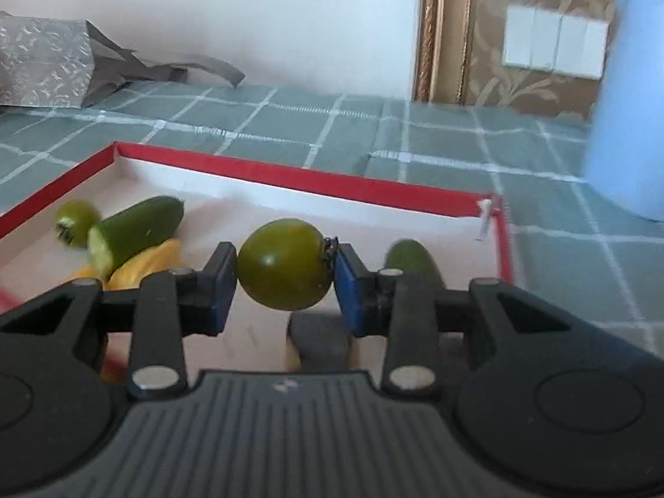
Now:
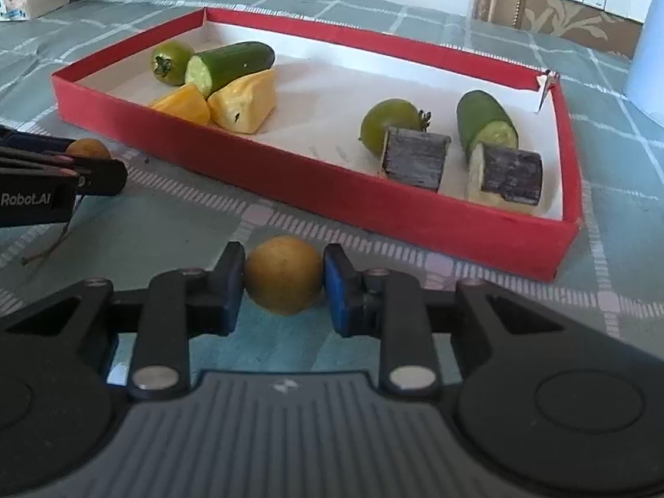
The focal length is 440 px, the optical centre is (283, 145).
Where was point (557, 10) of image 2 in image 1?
[503, 78]
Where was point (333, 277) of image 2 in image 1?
on the gripper
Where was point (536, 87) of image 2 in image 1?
[477, 212]
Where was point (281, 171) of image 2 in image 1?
hidden
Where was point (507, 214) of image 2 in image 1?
hidden
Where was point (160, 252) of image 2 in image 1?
hidden
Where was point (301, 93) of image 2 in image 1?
hidden
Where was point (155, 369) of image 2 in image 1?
on the gripper
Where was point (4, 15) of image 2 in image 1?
out of view
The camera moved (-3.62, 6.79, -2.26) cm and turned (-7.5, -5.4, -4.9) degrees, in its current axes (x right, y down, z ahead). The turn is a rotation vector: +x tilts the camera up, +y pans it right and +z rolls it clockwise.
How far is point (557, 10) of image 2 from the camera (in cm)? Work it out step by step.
Match in image 1: (503, 78)
Lens distortion: too large to triangulate
Depth ≈ 56.7 cm
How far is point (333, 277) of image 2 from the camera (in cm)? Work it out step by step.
Match in image 1: it moves with the camera, so can't triangulate
Depth ≈ 11.3 cm
